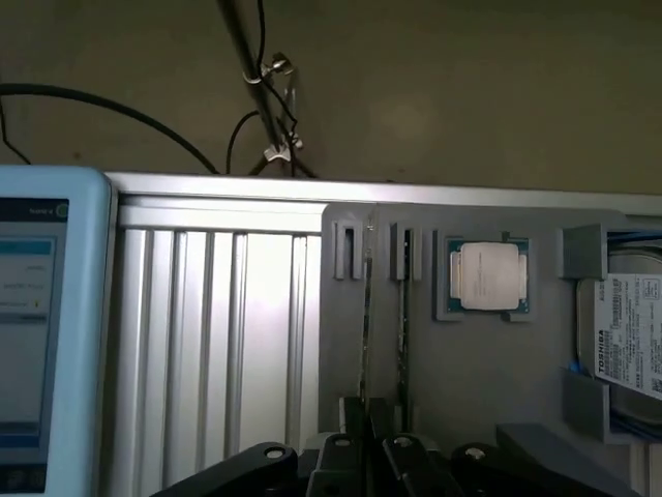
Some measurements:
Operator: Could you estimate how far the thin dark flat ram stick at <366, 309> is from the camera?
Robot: about 26cm
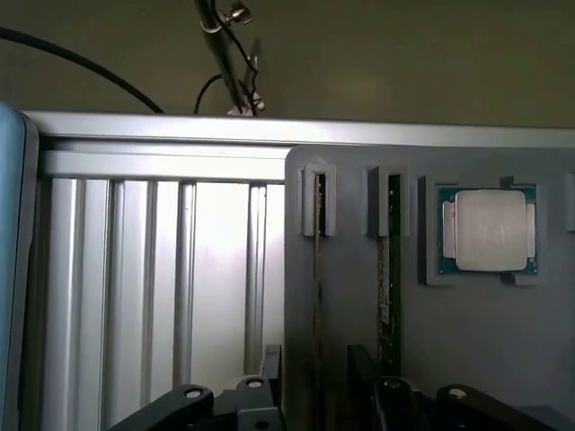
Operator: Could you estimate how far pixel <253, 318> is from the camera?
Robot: about 20cm
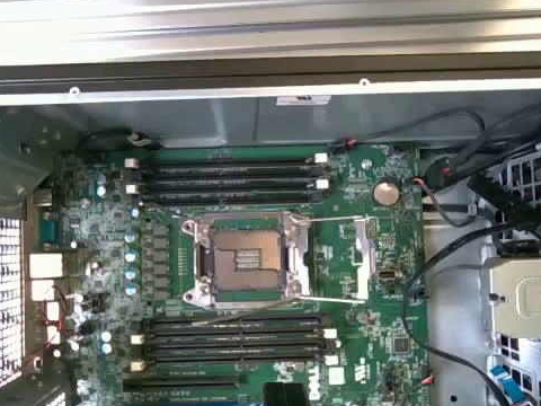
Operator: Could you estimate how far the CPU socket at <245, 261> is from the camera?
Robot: about 35cm
